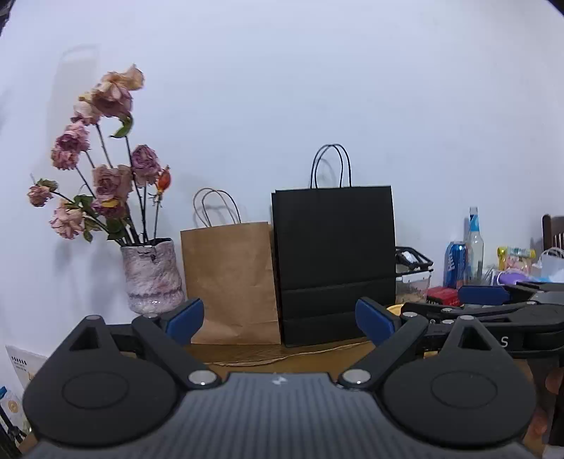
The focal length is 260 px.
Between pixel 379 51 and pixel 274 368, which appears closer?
pixel 274 368

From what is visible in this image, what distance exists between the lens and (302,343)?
0.529 m

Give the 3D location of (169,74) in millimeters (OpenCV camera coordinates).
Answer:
(-296, -428, 559)

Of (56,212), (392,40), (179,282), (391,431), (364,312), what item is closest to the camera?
(391,431)

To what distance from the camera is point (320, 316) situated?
52.8cm

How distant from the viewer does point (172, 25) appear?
1.767ft

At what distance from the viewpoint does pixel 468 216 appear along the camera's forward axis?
2.179 feet

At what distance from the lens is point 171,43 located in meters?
0.547

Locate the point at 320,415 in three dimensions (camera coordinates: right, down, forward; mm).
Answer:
(8, 38, 46)

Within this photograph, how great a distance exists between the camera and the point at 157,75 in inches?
21.86

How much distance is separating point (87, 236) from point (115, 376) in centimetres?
51.7

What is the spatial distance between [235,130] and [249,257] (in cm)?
30.3

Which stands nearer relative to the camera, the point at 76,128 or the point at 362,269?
the point at 76,128

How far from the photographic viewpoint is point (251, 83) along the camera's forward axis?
0.581 m

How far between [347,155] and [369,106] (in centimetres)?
16.0

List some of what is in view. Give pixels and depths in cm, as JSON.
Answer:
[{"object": "mottled vase", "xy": [152, 279], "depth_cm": 48.8}]

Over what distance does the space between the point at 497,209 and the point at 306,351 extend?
0.779 metres

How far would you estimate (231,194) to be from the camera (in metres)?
0.603
